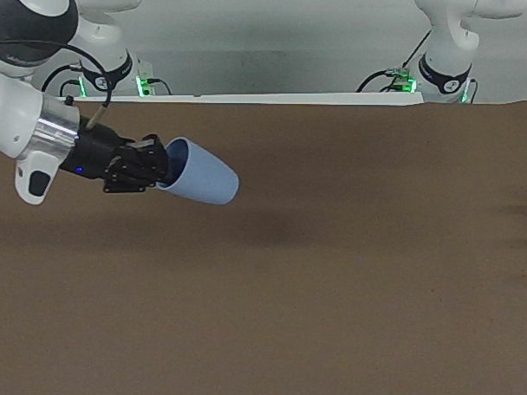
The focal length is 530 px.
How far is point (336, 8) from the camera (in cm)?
175.9
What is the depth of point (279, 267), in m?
0.993
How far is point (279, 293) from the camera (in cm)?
96.4
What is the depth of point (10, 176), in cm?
110.3
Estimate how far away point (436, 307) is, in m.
0.951
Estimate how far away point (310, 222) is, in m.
1.052
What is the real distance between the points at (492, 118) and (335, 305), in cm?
60.7
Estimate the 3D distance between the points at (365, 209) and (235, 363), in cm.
40.4
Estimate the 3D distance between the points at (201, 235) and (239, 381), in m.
0.293
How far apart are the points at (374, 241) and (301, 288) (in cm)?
17.7
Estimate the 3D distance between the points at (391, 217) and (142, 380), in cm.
55.6
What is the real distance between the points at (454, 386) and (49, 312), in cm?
69.7
